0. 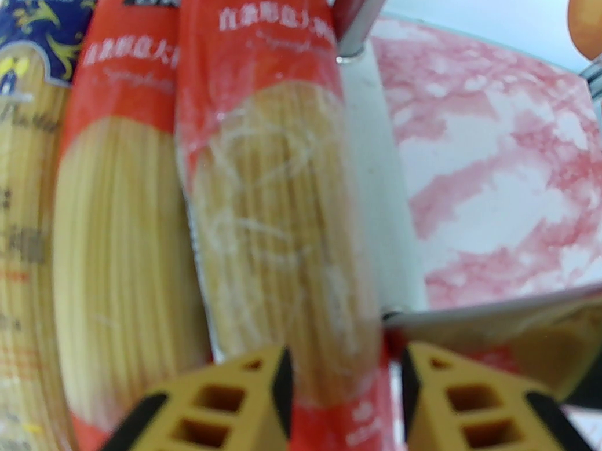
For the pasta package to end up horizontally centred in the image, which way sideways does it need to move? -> right
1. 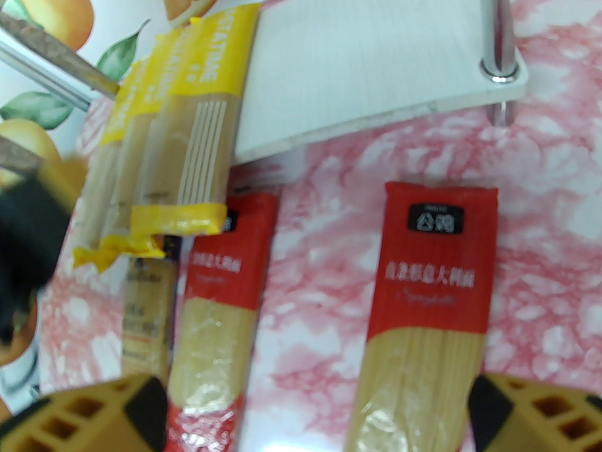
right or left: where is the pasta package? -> right
